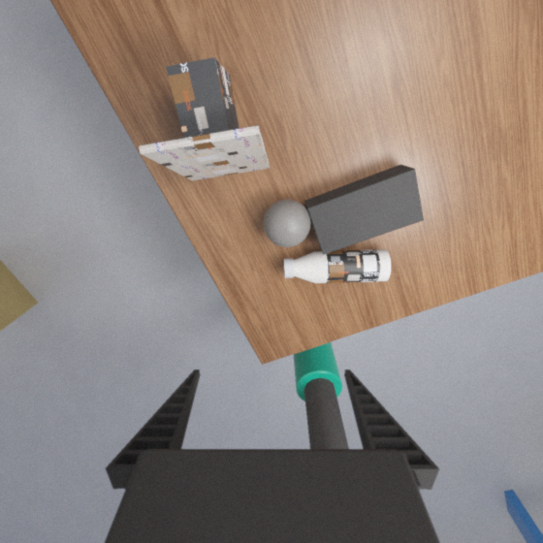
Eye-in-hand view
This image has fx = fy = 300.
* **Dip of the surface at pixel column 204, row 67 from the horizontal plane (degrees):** 0
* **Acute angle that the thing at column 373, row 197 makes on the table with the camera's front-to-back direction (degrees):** 68
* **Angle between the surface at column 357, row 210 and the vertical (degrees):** 90
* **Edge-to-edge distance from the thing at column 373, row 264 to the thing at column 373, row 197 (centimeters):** 0.6
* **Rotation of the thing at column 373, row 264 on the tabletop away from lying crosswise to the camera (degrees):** 2
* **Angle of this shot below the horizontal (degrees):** 64
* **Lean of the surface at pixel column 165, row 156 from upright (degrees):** 18
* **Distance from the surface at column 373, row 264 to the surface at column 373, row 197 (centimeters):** 9.8
